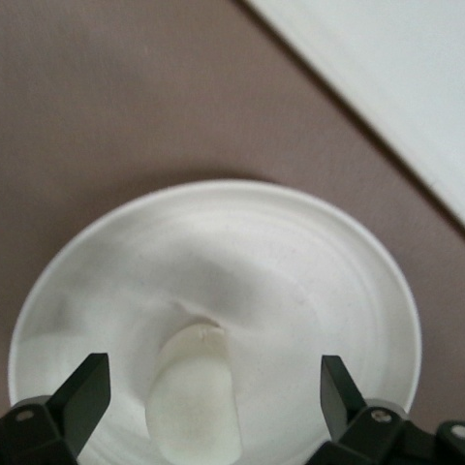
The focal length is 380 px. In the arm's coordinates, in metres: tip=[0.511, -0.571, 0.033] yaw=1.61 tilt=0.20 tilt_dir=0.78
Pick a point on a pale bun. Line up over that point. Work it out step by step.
Pale bun: at (194, 402)
Going straight down, the gripper lands at: (214, 378)
Offset right in the picture ≈ -0.009 m
Offset up in the picture ≈ 0.001 m
Picture right, in the arm's axes = (cos(yaw), sin(yaw)) = (cos(1.61), sin(1.61)) = (-0.039, 0.999)
Picture up, in the arm's axes = (-sin(yaw), cos(yaw)) = (-0.999, -0.039)
Move = offset right * picture right + offset up * picture up = -0.009 * (-0.039, 0.999) + 0.001 * (-0.999, -0.039) = (-0.001, -0.009) m
Goal = tip + move = (0.511, -0.571) + (-0.001, -0.009) = (0.510, -0.580) m
Distance to move = sqrt((-0.001)^2 + (-0.009)^2) = 0.009 m
Already lined up (within 0.02 m)? 0.009 < 0.02, so yes
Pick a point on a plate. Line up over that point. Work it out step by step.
Plate: at (216, 200)
Going straight down, the gripper lands at: (214, 378)
Offset right in the picture ≈ 0.005 m
Offset up in the picture ≈ 0.076 m
Picture right, in the arm's axes = (cos(yaw), sin(yaw)) = (cos(1.61), sin(1.61)) = (-0.039, 0.999)
Picture up, in the arm's axes = (-sin(yaw), cos(yaw)) = (-0.999, -0.039)
Move = offset right * picture right + offset up * picture up = 0.005 * (-0.039, 0.999) + 0.076 * (-0.999, -0.039) = (-0.076, 0.002) m
Goal = tip + move = (0.511, -0.571) + (-0.076, 0.002) = (0.435, -0.569) m
Distance to move = sqrt((-0.076)^2 + 0.002^2) = 0.076 m
Already lined up (within 0.02 m)? 0.076 >= 0.02, so no
